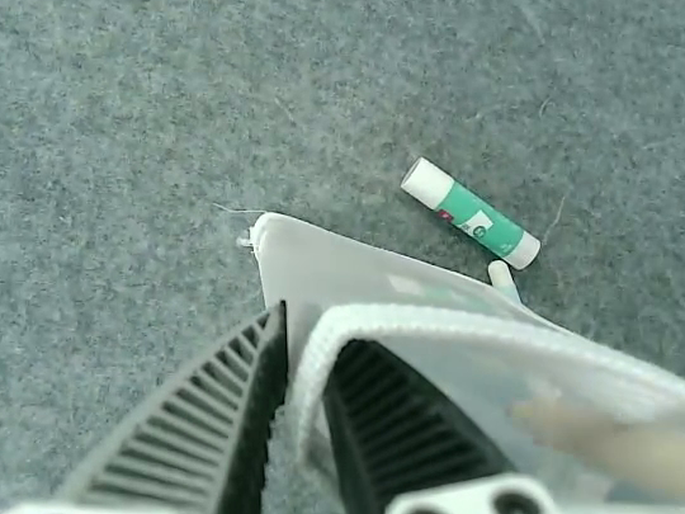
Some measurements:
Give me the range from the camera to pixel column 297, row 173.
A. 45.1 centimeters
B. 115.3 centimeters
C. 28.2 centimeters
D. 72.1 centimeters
C. 28.2 centimeters
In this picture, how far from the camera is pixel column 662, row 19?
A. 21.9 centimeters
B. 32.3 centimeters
B. 32.3 centimeters
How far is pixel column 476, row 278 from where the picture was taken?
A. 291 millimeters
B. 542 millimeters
A. 291 millimeters
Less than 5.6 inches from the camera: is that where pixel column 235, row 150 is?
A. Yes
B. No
B. No
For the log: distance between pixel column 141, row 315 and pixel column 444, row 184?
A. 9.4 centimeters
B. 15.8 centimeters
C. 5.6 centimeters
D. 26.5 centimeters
B. 15.8 centimeters
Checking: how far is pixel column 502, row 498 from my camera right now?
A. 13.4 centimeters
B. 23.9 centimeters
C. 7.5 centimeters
C. 7.5 centimeters
